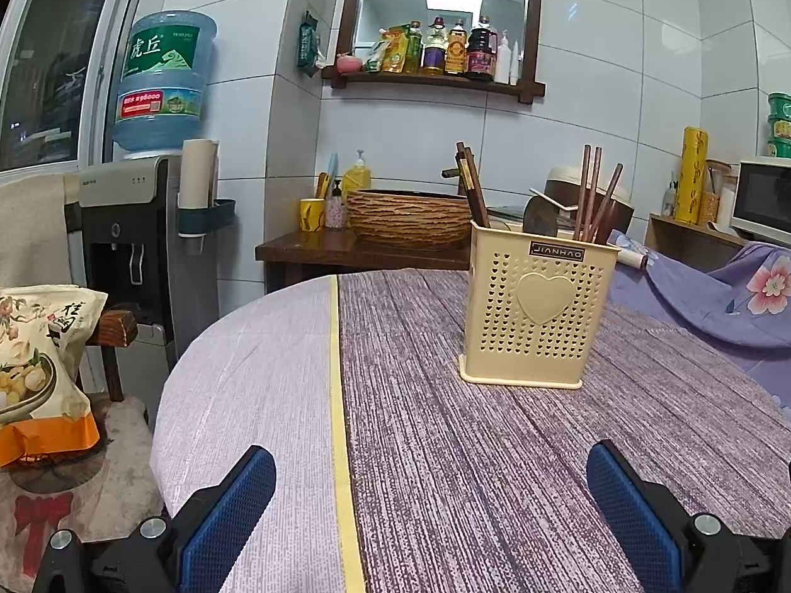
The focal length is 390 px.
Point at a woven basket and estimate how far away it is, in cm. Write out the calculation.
Pixel: (386, 216)
Endpoints: (406, 245), (409, 192)
Span in pixels = sqrt((409 - 406)**2 + (245 - 192)**2) = 53 px
True span ~ 13.6 cm
Distance from the camera = focal length * true span / span in pixels = 390 * 13.6 / 53 = 100.1 cm
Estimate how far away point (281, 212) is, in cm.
106.8
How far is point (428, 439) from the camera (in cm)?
29.8
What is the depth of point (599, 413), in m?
0.351
